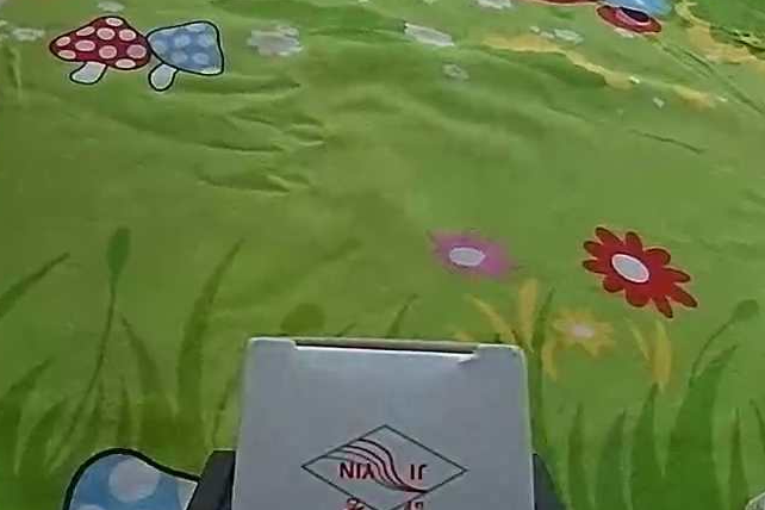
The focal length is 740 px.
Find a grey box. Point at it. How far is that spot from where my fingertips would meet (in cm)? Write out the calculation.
Where the fingertips would meet: at (369, 469), depth ≈ 13.1 cm
Grey box: at (380, 484), depth ≈ 9.4 cm
Ahead = object depth - fingertip depth = 9.4 - 13.1 = -3.7 cm
Right of the fingertips ≈ 0.1 cm
Down from the fingertips ≈ -0.8 cm
Distance = √(ahead² + right² + down²) = √((-3.7)² + 0.1² + (-0.8)²) = 3.8 cm
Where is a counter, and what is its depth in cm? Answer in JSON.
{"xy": [265, 192], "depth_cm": 21.8}
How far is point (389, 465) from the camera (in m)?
0.10
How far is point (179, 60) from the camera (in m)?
0.25
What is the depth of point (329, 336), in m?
0.20
